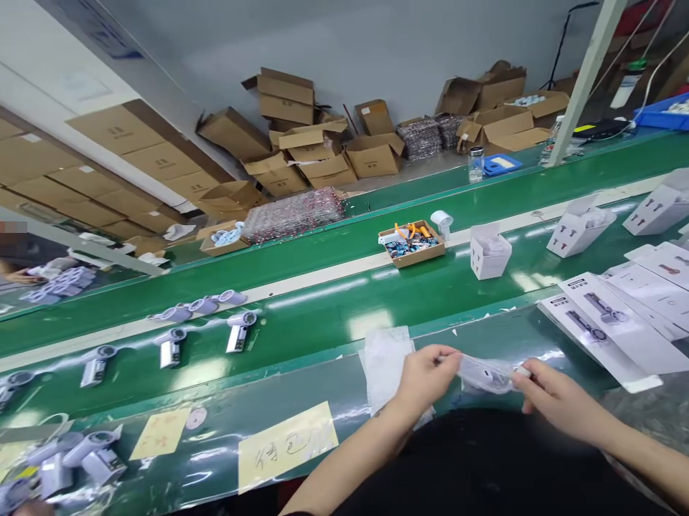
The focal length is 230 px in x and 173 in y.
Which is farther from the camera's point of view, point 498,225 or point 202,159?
point 202,159

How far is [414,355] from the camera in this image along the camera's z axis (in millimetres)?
307

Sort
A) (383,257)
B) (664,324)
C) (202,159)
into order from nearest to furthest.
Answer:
(664,324) → (383,257) → (202,159)

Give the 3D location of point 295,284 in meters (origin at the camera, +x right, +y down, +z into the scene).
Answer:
(-0.174, 0.136, 0.943)

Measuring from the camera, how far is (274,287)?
0.959 metres

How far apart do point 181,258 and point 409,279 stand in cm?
131.4

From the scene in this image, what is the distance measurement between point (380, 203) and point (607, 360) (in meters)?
1.072

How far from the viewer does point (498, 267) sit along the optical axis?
0.558m

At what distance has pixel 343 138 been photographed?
2.888 meters

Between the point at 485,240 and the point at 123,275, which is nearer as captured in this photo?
the point at 485,240

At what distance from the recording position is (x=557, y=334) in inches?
17.85

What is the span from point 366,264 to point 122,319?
1154 millimetres

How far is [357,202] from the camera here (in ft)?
3.796

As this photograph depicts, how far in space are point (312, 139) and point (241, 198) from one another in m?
1.086

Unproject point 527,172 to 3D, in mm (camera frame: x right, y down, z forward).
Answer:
(906, -575, 933)

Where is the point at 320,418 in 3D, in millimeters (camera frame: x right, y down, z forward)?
(-50, 494, 557)

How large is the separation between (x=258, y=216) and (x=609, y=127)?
1855 mm

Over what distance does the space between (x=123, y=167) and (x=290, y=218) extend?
2557 millimetres

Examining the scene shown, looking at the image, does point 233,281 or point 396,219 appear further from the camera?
point 233,281

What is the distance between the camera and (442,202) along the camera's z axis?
3.717 ft

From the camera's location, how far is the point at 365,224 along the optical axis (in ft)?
3.781

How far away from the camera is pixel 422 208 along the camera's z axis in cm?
111.5

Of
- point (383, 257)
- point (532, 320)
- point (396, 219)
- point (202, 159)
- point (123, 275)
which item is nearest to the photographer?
point (532, 320)
